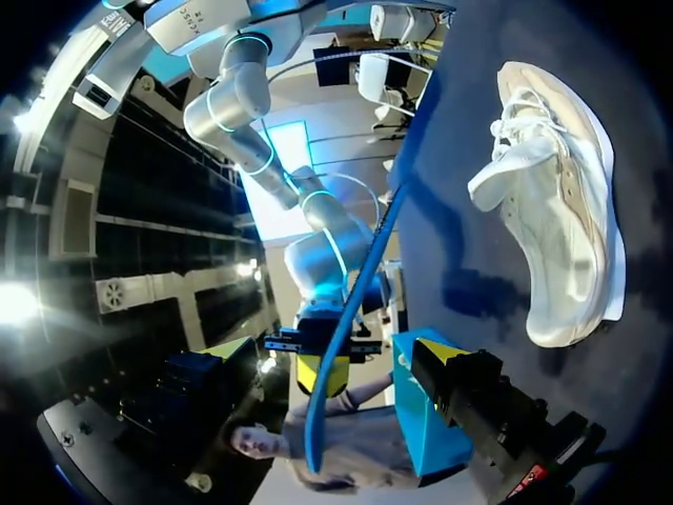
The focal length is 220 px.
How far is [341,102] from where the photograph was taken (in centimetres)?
208.6

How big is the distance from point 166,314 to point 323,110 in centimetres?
406.2

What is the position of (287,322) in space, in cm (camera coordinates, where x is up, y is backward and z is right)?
(-76.2, -250.1, -55.3)

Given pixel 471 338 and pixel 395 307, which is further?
pixel 395 307

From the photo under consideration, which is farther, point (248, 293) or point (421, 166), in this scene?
point (248, 293)

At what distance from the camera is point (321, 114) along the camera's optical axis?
6.915 feet

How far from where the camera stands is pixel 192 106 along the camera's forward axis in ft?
1.011

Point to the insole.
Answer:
(358, 305)

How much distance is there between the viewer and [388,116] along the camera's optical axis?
1.588 m

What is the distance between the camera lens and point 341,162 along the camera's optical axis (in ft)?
7.099

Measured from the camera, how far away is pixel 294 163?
5.682 ft

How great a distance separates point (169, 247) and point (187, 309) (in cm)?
125.6

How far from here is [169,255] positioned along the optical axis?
3.347 m

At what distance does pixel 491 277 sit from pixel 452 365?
1.169 feet

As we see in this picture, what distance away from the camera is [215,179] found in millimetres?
4645

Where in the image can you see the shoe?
(563, 201)

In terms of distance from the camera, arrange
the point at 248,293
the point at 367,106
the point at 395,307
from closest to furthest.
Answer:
the point at 395,307
the point at 367,106
the point at 248,293

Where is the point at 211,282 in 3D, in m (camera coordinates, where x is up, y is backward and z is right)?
(-0.552, -4.388, -2.723)

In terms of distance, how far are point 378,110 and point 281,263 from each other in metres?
1.992
